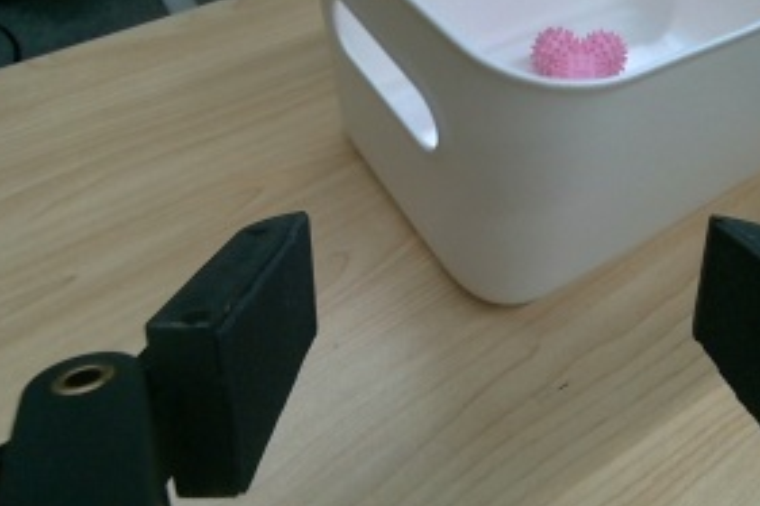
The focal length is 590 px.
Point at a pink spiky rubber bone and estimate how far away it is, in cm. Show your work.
Pixel: (569, 58)
Opposite edges: (534, 52), (626, 52)
Apparent size = 626 − 534 = 92 px
Real size ≈ 5.5 cm
Distance = focal length × real size ÷ apparent size = 590 × 5.5 ÷ 92 = 35.3 cm
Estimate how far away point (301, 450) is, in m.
0.241
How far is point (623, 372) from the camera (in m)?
0.269
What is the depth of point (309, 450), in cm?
24.1
